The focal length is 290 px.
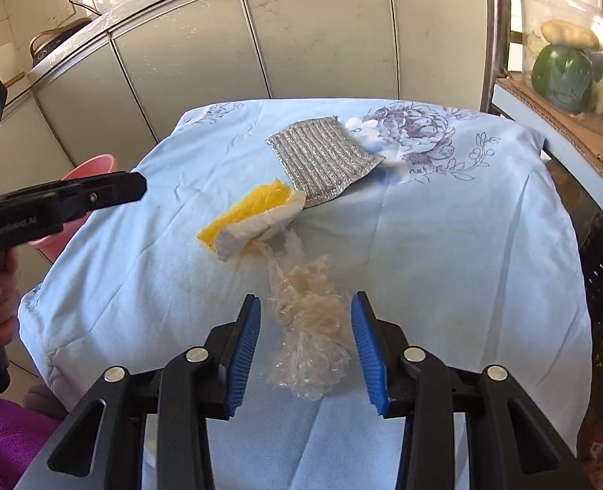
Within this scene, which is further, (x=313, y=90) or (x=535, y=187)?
(x=313, y=90)

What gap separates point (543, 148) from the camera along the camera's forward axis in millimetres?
239

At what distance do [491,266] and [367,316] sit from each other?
0.439 ft

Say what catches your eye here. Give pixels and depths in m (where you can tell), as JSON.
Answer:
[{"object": "crumpled clear plastic wrap", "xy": [304, 320]}, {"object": "yellow foam net", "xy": [248, 209]}, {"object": "silver mesh cloth", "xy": [322, 157]}, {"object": "light blue cloth", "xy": [466, 255], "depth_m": 0.186}]

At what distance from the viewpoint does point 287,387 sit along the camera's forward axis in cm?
15.4

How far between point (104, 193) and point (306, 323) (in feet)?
0.468

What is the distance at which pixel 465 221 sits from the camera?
205mm

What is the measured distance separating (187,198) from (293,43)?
607mm

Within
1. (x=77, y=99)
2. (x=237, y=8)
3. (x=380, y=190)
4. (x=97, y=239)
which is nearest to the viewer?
(x=380, y=190)

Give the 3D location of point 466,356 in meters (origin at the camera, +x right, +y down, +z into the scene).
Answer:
(0.097, 0.068, 0.141)

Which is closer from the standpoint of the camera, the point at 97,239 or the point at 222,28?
the point at 97,239

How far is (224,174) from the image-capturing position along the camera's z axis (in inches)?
12.10

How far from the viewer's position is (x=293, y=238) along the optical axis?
215 mm

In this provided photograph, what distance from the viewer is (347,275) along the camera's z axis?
200mm

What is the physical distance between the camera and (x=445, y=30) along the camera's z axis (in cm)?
59.9

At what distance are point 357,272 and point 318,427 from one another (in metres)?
0.108

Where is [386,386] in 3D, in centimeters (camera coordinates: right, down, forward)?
(2.4, 4.0, 7.1)

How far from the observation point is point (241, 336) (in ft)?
0.306
